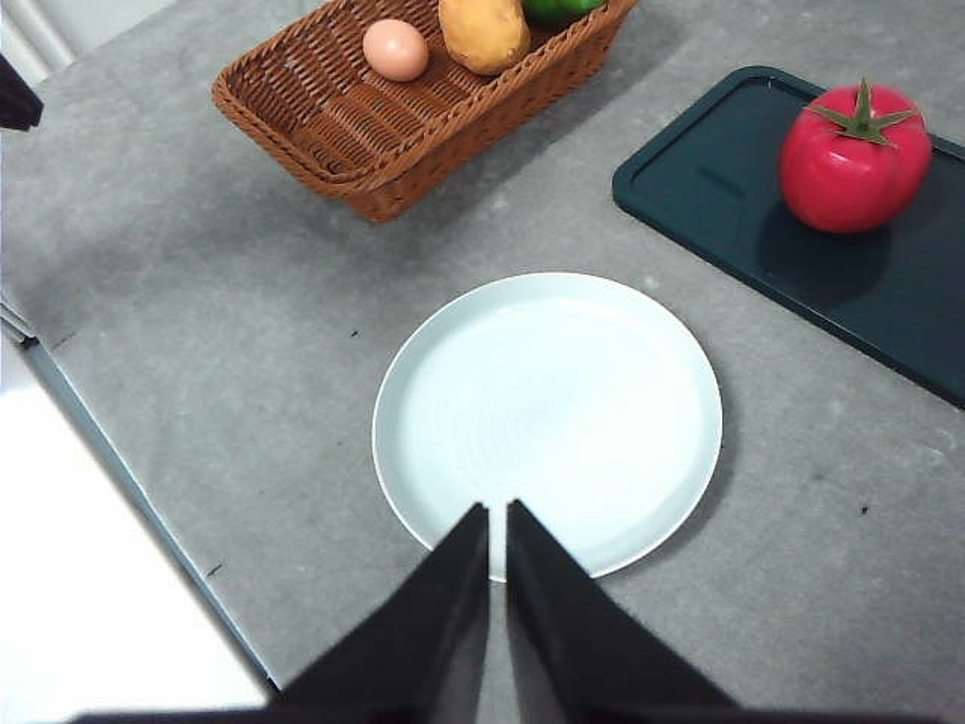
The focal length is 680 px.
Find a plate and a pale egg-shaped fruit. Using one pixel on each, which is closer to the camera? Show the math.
Plate: pixel (551, 391), depth ≈ 38.4 cm
Pale egg-shaped fruit: pixel (394, 46), depth ≈ 52.0 cm
Depths: 38.4 < 52.0
Closer: plate
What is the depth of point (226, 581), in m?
0.360
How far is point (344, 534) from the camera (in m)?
0.362
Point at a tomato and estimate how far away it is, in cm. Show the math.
Pixel: (855, 151)
Edges: (791, 127), (917, 189)
Size in the image = √((917 − 791)² + (189 − 127)²) = 140 px
Physical size ≈ 7.4 cm
Depth = focal length × physical size ÷ size in the image = 680 × 7.4 ÷ 140 = 35.9 cm
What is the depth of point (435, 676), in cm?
7.2
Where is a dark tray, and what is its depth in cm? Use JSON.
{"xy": [885, 287], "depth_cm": 38.3}
